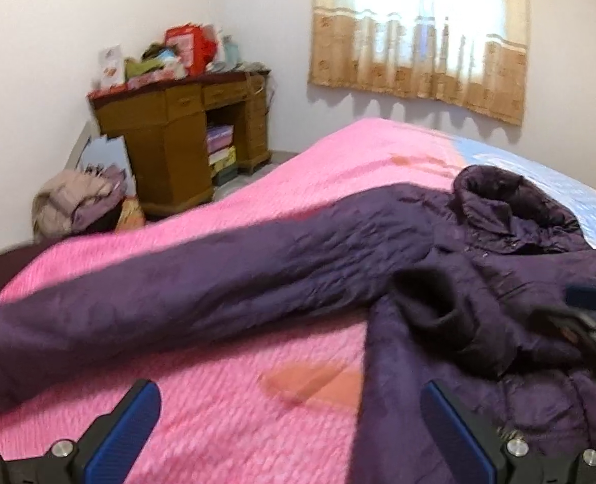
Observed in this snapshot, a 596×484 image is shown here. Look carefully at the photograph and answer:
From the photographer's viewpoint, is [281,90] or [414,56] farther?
[281,90]

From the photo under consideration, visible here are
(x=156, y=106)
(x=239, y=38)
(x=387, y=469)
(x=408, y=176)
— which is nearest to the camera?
(x=387, y=469)

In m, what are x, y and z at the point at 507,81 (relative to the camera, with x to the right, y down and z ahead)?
(1.334, -1.112, 1.502)

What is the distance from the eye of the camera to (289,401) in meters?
0.180

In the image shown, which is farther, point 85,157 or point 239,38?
point 239,38

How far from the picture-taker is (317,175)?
20.92 inches

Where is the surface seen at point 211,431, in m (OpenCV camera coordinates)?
(-0.052, 0.111, 0.157)

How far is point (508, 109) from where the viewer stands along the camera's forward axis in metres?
1.588

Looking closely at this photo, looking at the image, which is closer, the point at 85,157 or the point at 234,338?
the point at 234,338

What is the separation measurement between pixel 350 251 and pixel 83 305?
0.212 m

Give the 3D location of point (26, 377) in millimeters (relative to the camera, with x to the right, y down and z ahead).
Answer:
(-177, 78, 131)

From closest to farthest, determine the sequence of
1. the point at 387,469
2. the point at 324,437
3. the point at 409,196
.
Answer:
the point at 387,469, the point at 324,437, the point at 409,196

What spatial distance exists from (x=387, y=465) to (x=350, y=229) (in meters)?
0.203

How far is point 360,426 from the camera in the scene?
162 millimetres

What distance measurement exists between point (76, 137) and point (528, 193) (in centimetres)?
185.9

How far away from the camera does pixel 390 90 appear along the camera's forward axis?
1848 millimetres

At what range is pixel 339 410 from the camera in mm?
176

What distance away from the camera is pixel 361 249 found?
275 millimetres

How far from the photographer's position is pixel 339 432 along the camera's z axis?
163 millimetres

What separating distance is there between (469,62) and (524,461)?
2.213 meters

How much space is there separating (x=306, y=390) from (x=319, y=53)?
7.227 ft

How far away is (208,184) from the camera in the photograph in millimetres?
1731

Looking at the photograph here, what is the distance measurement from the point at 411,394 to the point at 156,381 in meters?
0.165
